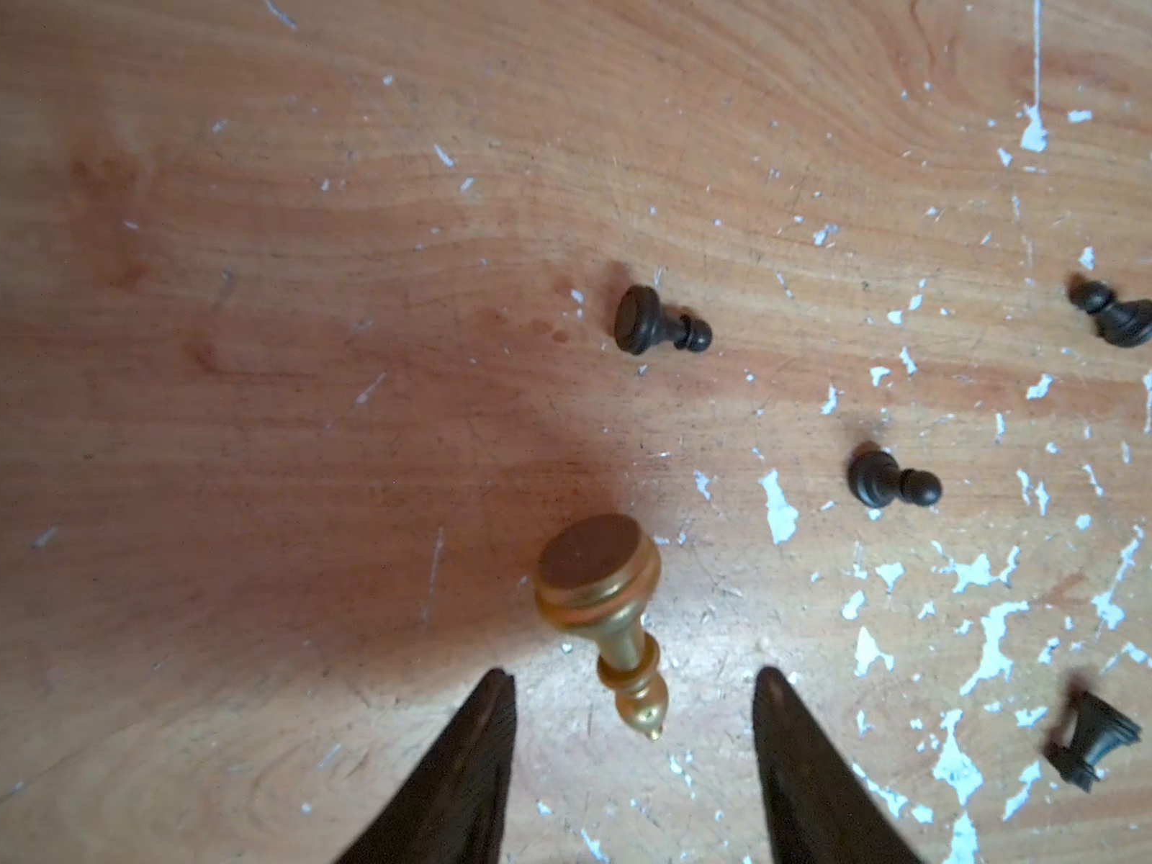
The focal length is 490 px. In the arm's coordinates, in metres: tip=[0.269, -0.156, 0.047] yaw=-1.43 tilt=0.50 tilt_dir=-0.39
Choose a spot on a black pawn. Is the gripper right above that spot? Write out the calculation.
Black pawn: at (644, 325)
Spot straight below the gripper: (614, 655)
Error right in the picture ≈ 0.009 m
Error up in the picture ≈ 0.069 m
Picture right, in the arm's axes = (cos(yaw), sin(yaw)) = (cos(-1.43), sin(-1.43)) = (0.140, -0.990)
Picture up, in the arm's axes = (-sin(yaw), cos(yaw)) = (0.990, 0.140)
Move = error right × picture right + error up × picture up = 0.009 × (0.140, -0.990) + 0.069 × (0.990, 0.140) = (0.070, 0.001) m
Target = tip + move = (0.269, -0.156) + (0.070, 0.001) = (0.339, -0.155) m
Length of the move = √(0.070² + 0.001²) = 0.070 m
Lined up (within 0.02 m)? 0.070 ≥ 0.02, so no
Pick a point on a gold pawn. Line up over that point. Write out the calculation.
Gold pawn: at (596, 580)
Spot straight below the gripper: (614, 655)
Error right in the picture ≈ -0.005 m
Error up in the picture ≈ 0.019 m
Picture right, in the arm's axes = (cos(yaw), sin(yaw)) = (cos(-1.43), sin(-1.43)) = (0.140, -0.990)
Picture up, in the arm's axes = (-sin(yaw), cos(yaw)) = (0.990, 0.140)
Move = error right × picture right + error up × picture up = -0.005 × (0.140, -0.990) + 0.019 × (0.990, 0.140) = (0.018, 0.008) m
Target = tip + move = (0.269, -0.156) + (0.018, 0.008) = (0.287, -0.148) m
Length of the move = √(0.018² + 0.008²) = 0.01970 m
Lined up before moving (within 0.02 m)? 0.01970 < 0.02, so yes
